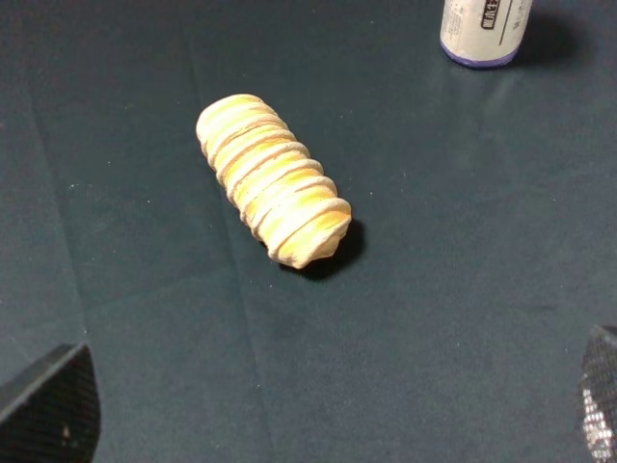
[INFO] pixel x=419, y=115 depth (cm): 43.8
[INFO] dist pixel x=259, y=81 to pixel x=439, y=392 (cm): 27.1
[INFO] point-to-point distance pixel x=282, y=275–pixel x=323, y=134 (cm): 11.8
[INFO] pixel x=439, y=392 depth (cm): 33.6
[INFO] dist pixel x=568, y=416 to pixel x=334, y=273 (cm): 15.6
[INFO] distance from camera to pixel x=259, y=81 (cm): 46.2
